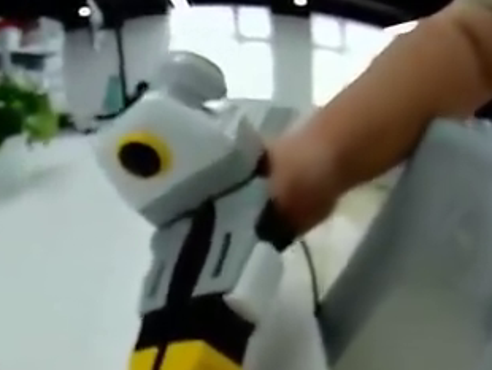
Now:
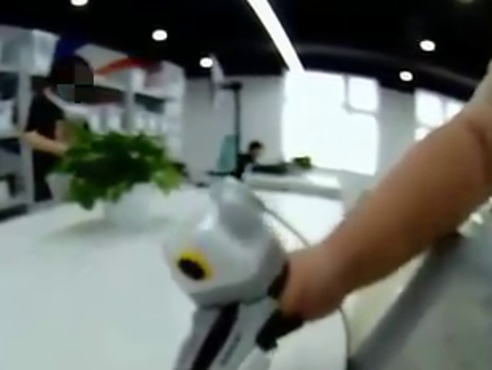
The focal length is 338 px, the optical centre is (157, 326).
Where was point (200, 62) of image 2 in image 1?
[79, 12]
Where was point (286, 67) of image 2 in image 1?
[171, 5]
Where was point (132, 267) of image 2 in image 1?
[7, 236]
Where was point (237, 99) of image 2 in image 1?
[119, 38]
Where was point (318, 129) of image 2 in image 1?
hidden
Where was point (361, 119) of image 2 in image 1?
[253, 47]
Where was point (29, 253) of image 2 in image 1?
out of view
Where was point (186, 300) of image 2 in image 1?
[75, 265]
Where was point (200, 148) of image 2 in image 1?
[86, 98]
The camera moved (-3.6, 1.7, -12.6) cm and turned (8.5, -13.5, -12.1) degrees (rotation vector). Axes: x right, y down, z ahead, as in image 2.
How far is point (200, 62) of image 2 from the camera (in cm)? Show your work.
In image 1: (79, 12)
Lens distortion: too large to triangulate
Estimated depth ~ 398.8 cm
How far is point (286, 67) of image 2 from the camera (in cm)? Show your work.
In image 1: (171, 5)
Lens distortion: too large to triangulate
Estimated depth ~ 361.0 cm
